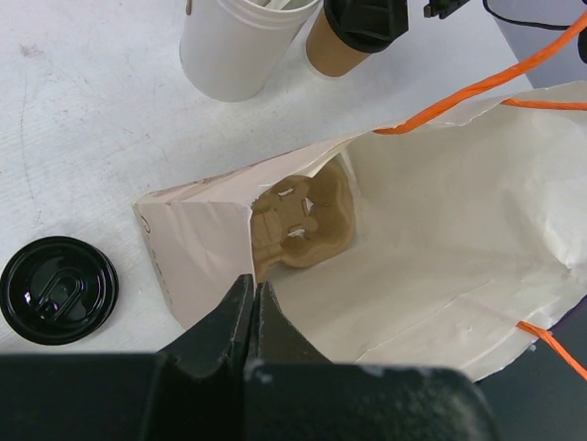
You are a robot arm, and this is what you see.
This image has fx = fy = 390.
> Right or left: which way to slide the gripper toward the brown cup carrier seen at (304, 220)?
Right
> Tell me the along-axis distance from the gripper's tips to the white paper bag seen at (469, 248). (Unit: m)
Approx. 0.114 m
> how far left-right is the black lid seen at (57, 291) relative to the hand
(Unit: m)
Left 0.177 m
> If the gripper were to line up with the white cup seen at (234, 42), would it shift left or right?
Left
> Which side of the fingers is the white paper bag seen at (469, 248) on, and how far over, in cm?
Right 16.5 cm
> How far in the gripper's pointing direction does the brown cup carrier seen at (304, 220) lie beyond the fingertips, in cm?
Approx. 19.3 cm
